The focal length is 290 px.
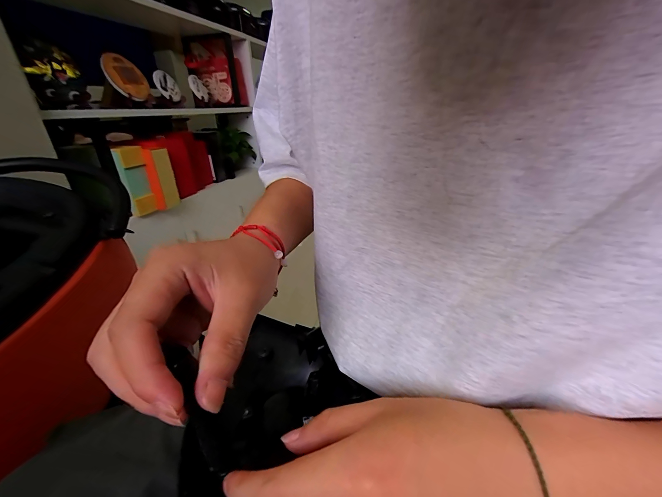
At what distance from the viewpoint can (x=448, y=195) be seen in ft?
0.57

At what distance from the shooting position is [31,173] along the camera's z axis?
0.57 metres

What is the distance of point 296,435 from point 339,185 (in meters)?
0.17

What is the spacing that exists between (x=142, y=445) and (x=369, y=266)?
27.2 centimetres

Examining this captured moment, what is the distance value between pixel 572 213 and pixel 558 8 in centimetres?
8.3

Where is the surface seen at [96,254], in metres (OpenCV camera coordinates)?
(-0.321, 0.008, 0.399)

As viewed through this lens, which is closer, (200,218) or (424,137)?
(424,137)

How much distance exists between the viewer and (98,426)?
28.8 cm

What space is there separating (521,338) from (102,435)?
36.2cm

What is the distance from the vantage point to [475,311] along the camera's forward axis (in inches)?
6.42

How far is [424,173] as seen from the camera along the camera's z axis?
181 mm

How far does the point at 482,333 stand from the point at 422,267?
0.06 metres

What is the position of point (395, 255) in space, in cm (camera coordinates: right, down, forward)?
(4.6, 0.5, 21.1)

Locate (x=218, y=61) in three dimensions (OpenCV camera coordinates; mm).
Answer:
(-625, -1041, 1620)

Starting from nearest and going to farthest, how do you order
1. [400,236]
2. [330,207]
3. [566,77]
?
[566,77], [400,236], [330,207]

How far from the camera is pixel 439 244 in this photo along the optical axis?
18.4 centimetres

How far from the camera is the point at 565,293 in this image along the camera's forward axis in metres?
0.12

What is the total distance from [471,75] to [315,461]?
195 mm

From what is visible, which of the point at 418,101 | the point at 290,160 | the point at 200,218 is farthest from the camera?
the point at 200,218

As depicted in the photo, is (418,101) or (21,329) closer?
(418,101)

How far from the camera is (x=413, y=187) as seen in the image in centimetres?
18.9

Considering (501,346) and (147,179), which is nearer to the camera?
(501,346)

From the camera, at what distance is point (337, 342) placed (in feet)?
0.82
